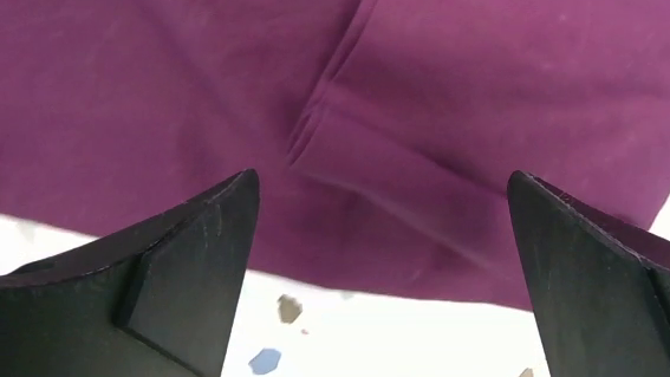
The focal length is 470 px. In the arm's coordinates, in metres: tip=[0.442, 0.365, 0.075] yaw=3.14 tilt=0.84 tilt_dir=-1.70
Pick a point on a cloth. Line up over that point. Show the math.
Cloth: at (386, 24)
Spot straight below the gripper: (367, 162)
Gap right in the picture ≈ 0.001 m
Gap up in the picture ≈ 0.050 m
Picture right, in the arm's axes = (cos(yaw), sin(yaw)) = (cos(3.14), sin(3.14)) = (-1.000, 0.002)
Picture up, in the arm's axes = (-sin(yaw), cos(yaw)) = (-0.002, -1.000)
Move = gap right × picture right + gap up × picture up = 0.001 × (-1.000, 0.002) + 0.050 × (-0.002, -1.000) = (-0.001, -0.050) m
Target = tip + move = (0.442, 0.365) + (-0.001, -0.050) = (0.441, 0.315) m
Distance to move = √((-0.001)² + (-0.050)²) = 0.050 m
Already lined up (within 0.02 m)? 0.050 ≥ 0.02, so no
